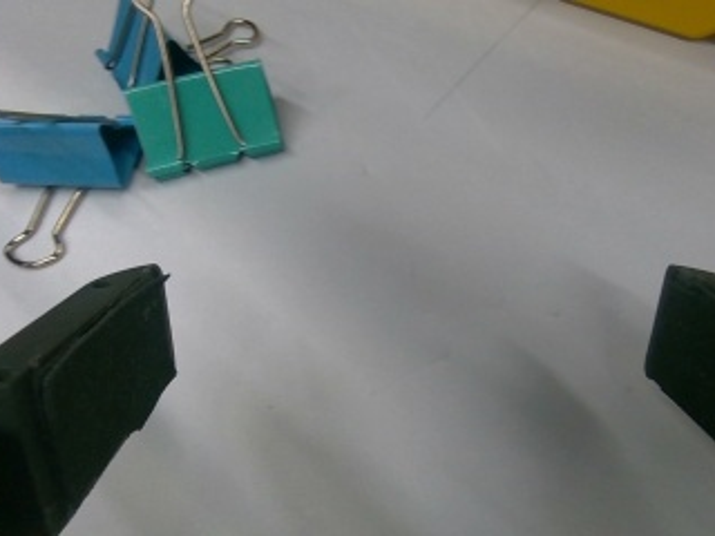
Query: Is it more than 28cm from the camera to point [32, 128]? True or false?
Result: False.
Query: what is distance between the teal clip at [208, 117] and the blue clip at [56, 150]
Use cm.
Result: 4.4cm.
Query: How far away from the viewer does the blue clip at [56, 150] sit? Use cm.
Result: 14.2cm.
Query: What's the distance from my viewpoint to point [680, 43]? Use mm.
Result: 164mm.
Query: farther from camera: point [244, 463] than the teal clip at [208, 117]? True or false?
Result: False.
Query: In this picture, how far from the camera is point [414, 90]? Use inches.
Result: 6.5in.
